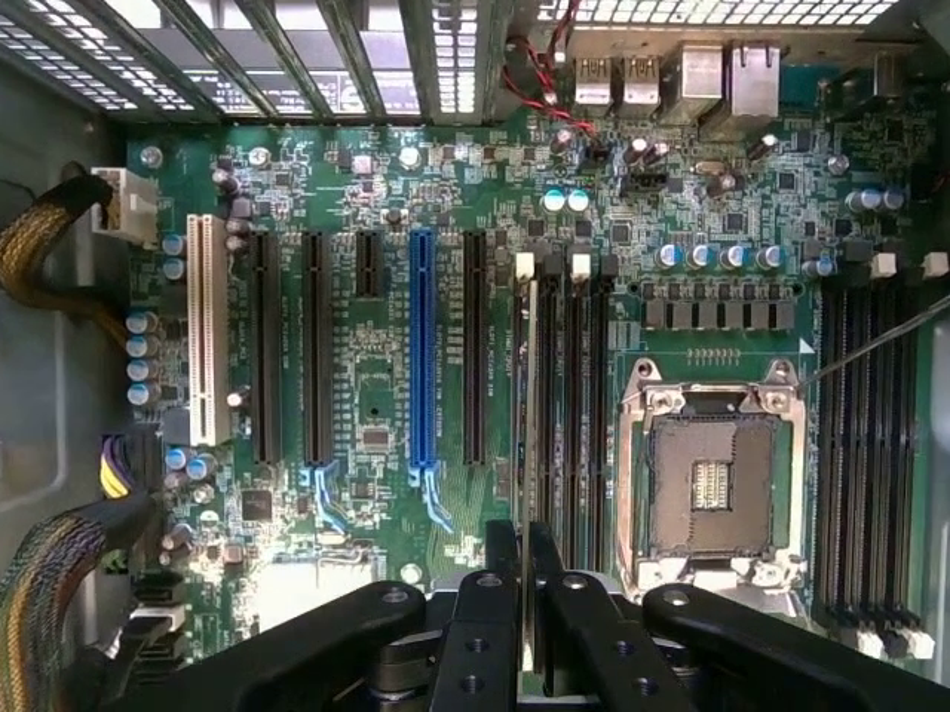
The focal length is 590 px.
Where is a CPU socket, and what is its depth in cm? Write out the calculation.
Pixel: (711, 484)
Opposite edges: (616, 483), (803, 486)
Size in pixels = √((803 - 616)² + (486 - 483)²) = 187 px
Actual size ≈ 7.7 cm
Depth = focal length · actual size / size in pixels = 590 · 7.7 / 187 = 24.3 cm
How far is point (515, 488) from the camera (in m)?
0.235
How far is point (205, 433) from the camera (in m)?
0.216
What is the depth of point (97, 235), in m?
0.213
